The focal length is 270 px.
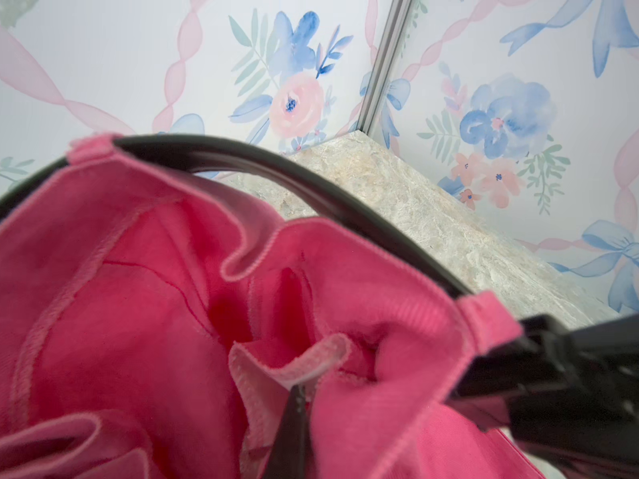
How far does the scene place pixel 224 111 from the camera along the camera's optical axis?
1.430ft

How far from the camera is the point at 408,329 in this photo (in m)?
0.070

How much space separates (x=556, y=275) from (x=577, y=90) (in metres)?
0.294

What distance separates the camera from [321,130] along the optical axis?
25.27 inches

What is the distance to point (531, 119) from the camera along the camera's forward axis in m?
0.508

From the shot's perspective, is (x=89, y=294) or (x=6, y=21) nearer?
(x=89, y=294)

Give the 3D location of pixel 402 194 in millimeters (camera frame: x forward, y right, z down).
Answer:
(560, 171, -87)

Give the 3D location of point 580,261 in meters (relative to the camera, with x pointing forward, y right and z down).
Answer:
(0.542, 0.518, 0.042)

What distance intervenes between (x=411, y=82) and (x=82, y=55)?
23.51 inches

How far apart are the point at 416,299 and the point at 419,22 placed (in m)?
0.688

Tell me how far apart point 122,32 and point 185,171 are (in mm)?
338

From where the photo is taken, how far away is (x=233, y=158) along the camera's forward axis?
77mm

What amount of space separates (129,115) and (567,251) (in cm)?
79.2

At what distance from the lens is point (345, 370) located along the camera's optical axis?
85 millimetres

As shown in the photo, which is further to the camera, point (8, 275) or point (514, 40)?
point (514, 40)

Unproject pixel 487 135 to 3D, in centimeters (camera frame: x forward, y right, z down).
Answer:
(56.7, 34.9, -20.3)

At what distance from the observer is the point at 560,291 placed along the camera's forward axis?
1.552 feet

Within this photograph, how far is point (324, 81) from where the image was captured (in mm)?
558

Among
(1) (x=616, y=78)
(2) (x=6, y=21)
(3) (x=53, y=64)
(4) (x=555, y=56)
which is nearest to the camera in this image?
(2) (x=6, y=21)

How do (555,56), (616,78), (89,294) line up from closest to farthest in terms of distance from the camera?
(89,294)
(616,78)
(555,56)

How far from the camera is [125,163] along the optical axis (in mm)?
77

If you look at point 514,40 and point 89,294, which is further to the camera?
point 514,40

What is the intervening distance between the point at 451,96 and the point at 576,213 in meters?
0.322
